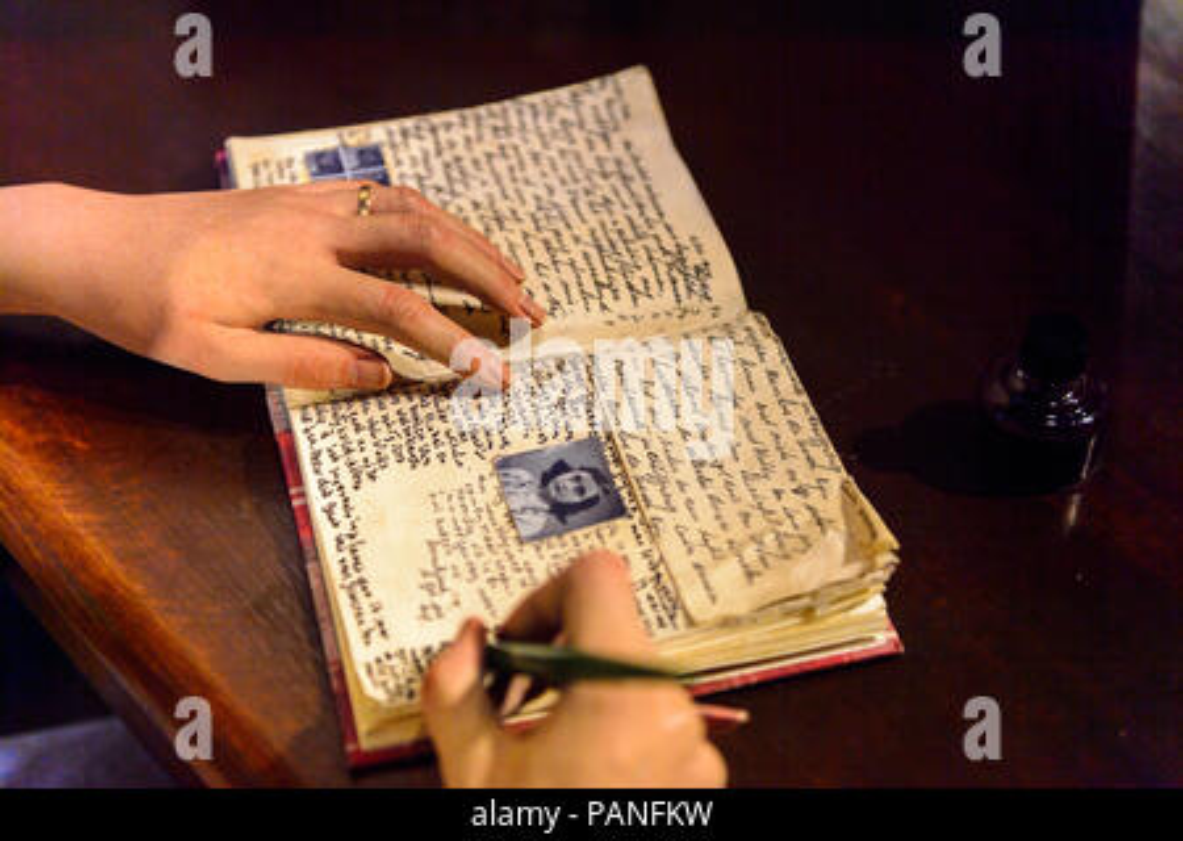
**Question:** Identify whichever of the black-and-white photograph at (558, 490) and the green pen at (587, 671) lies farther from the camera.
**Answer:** the black-and-white photograph

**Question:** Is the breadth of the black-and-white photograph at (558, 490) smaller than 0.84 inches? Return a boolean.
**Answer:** false

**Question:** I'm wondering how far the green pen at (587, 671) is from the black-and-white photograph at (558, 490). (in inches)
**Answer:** 5.0 inches

